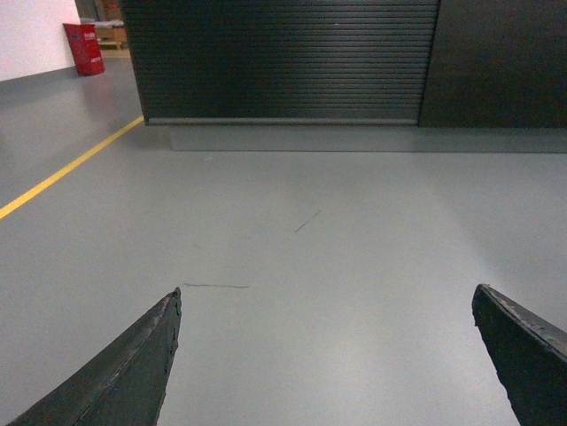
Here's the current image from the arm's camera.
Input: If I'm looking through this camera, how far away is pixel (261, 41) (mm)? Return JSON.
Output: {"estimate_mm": 1441}
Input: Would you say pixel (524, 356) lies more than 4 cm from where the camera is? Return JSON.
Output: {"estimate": true}
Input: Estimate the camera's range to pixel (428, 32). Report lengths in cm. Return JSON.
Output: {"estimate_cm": 140.8}
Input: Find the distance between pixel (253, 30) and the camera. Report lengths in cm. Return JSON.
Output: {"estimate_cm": 142.6}
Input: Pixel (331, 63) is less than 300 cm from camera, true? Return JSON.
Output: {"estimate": true}
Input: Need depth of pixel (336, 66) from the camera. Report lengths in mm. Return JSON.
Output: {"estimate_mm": 1477}
